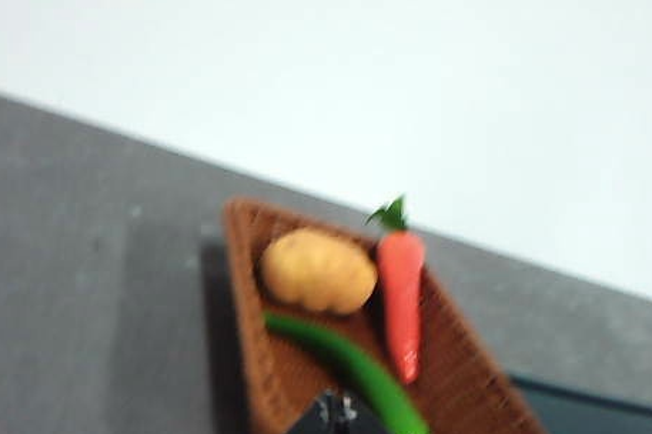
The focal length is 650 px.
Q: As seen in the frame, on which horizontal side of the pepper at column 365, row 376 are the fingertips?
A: left
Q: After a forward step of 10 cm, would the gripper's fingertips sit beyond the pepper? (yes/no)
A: no
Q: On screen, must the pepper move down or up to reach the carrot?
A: up
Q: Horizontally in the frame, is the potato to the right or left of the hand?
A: left
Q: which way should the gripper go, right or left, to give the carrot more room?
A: left
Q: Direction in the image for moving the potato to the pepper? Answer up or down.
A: down
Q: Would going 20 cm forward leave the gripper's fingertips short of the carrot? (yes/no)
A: yes
